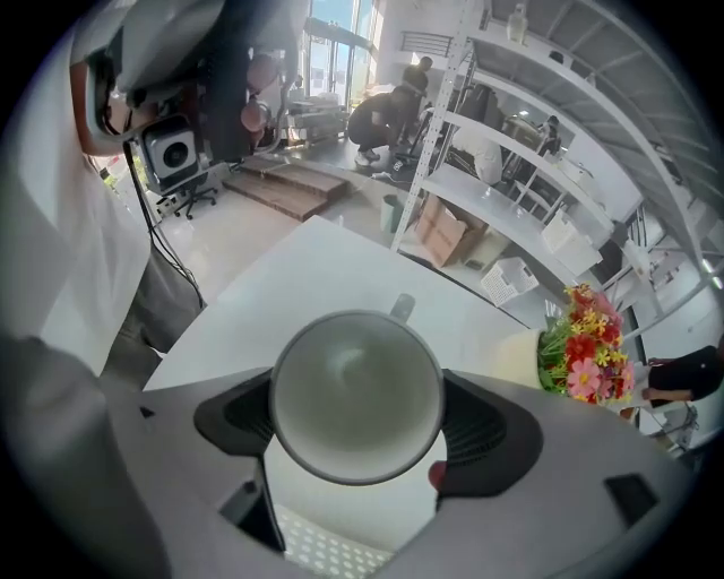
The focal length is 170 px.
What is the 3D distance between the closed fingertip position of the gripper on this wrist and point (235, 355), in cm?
20.1

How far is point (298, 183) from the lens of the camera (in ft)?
5.456

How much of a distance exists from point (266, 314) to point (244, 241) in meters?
1.542

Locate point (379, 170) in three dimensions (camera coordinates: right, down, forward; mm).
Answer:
(222, -1354, 1718)

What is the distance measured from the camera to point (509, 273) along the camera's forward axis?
2.982ft

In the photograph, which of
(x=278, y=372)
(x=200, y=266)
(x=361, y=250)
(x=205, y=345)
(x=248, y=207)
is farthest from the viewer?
(x=248, y=207)

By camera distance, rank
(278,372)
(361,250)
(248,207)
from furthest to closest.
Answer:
(248,207), (361,250), (278,372)

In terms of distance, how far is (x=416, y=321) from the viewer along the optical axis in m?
0.263

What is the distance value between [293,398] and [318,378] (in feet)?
0.046

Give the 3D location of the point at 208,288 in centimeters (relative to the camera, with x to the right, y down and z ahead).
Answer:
(-121.2, -0.1, 111.3)

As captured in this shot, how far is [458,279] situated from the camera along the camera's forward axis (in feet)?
3.784

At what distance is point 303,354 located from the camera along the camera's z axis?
0.229ft

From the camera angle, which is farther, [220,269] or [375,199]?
[375,199]

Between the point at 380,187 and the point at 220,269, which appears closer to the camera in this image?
the point at 220,269

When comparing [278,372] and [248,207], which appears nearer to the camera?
[278,372]

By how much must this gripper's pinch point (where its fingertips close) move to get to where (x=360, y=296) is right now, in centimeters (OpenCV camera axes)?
(0.7, -4.0, 17.0)

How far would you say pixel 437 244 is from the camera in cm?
111.6

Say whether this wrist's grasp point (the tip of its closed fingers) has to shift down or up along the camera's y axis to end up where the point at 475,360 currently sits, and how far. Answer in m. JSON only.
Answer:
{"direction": "down", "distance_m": 0.062}

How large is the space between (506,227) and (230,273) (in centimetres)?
191.1

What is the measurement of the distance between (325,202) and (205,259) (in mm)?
1278

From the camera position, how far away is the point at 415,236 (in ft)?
4.418

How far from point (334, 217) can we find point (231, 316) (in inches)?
62.71

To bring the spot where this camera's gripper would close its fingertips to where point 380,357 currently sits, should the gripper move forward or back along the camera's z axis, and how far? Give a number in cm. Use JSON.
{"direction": "back", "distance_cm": 3.6}

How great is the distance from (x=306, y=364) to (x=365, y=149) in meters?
2.385

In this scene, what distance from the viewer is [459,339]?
0.829 ft

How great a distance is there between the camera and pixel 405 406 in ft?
0.208

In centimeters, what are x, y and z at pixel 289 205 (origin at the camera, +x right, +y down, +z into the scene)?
(-71.6, -84.8, 156.1)
